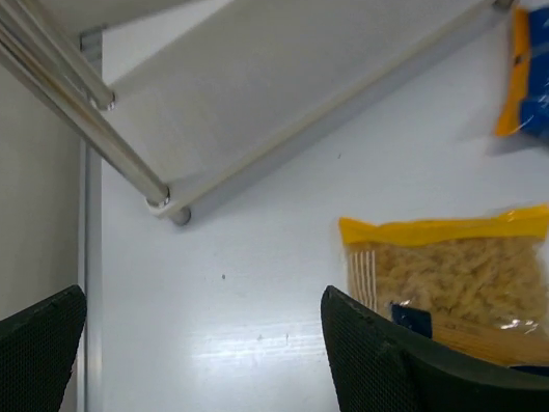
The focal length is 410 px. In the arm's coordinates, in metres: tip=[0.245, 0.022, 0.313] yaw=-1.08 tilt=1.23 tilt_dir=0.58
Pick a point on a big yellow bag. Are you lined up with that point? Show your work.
Big yellow bag: pixel (476, 272)
Going straight down, the gripper lands at: (287, 355)
Error right in the image ≈ 0.179 m
Error up in the image ≈ 0.066 m
Image right, in the arm's axes = (cos(yaw), sin(yaw)) = (cos(-1.08), sin(-1.08)) = (0.471, -0.882)
Image up, in the arm's axes = (-sin(yaw), cos(yaw)) = (0.882, 0.471)
Move = error right × image right + error up × image up = 0.179 × (0.471, -0.882) + 0.066 × (0.882, 0.471) = (0.143, -0.127) m
Target = tip + move = (0.245, 0.022) + (0.143, -0.127) = (0.388, -0.105) m
Length of the move = √(0.143² + (-0.127)²) = 0.191 m
Lined up (within 0.02 m)? 0.191 ≥ 0.02, so no
